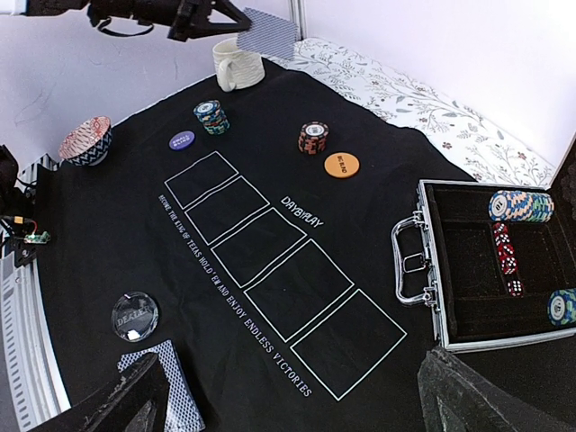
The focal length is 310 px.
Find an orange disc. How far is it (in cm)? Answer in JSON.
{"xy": [340, 166], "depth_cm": 41.8}
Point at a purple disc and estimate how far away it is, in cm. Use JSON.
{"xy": [181, 139], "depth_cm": 49.4}
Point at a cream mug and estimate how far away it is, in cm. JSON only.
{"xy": [238, 67], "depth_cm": 54.3}
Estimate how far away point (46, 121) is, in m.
0.51
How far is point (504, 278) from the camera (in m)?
0.28
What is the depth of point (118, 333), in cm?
29.5
